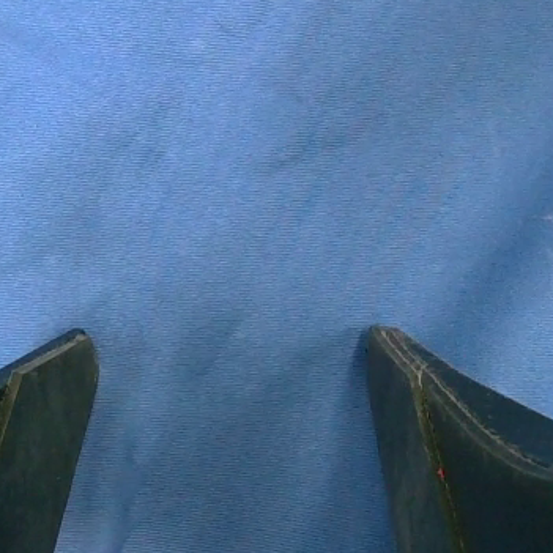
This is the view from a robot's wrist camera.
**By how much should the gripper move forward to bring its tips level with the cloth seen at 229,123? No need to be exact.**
0.04 m

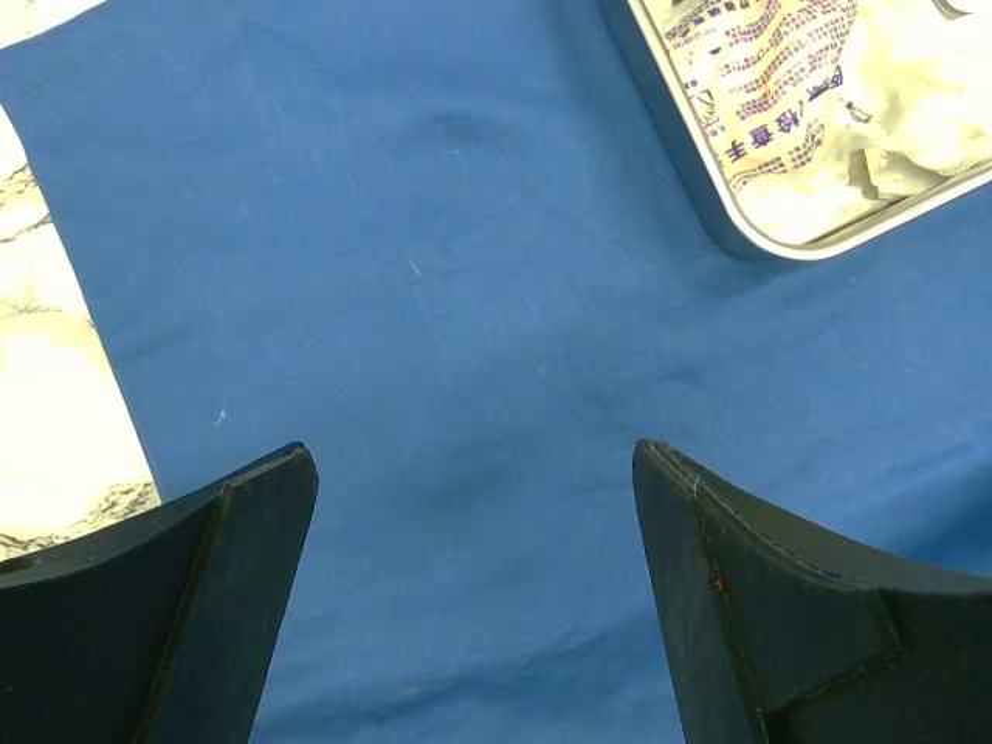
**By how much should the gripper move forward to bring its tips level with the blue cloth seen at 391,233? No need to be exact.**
0.13 m

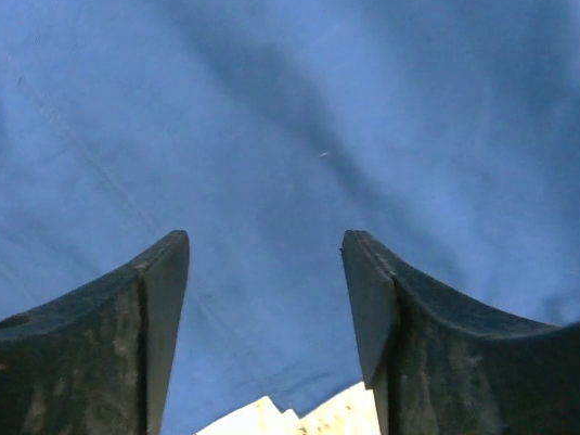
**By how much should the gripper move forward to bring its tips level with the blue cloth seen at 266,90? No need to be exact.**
0.09 m

